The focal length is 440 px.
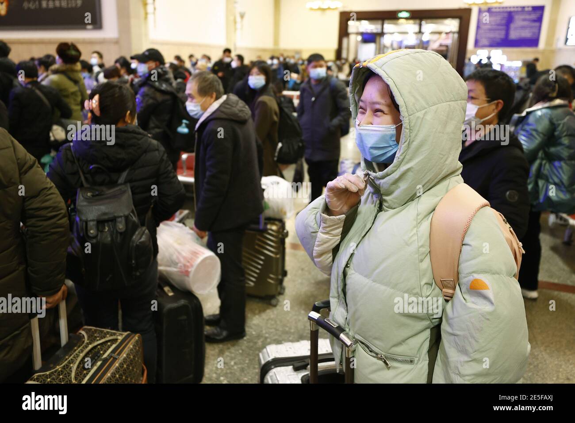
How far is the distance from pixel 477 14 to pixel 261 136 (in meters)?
18.4

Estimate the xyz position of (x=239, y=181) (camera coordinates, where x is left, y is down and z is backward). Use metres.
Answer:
(0.29, -0.18, -2.67)

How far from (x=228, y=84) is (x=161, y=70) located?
4.61m

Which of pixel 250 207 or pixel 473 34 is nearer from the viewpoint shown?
pixel 250 207

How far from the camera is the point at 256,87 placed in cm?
434

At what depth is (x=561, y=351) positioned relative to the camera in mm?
2820

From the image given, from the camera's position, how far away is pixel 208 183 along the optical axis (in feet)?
8.39

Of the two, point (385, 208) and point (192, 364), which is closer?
point (385, 208)

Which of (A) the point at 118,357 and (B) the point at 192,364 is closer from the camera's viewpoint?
(A) the point at 118,357

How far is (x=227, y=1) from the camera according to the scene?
16469 millimetres

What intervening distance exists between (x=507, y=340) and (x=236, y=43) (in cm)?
1852

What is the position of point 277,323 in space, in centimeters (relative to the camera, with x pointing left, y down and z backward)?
(7, 79, -311)

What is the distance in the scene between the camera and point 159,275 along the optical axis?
8.34 ft

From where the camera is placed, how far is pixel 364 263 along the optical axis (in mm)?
1208

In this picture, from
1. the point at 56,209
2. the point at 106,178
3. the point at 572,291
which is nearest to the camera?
the point at 56,209

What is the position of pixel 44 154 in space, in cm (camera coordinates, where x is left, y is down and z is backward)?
(249, -59, -452)

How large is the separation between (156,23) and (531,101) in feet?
36.9

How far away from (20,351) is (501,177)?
2232 millimetres

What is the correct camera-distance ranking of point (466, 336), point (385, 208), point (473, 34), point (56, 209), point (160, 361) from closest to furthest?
point (466, 336)
point (385, 208)
point (56, 209)
point (160, 361)
point (473, 34)

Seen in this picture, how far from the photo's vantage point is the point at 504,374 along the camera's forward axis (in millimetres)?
1045

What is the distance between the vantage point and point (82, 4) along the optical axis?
37.5 ft

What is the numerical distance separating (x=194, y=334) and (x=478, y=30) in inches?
803

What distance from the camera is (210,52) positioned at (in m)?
15.7
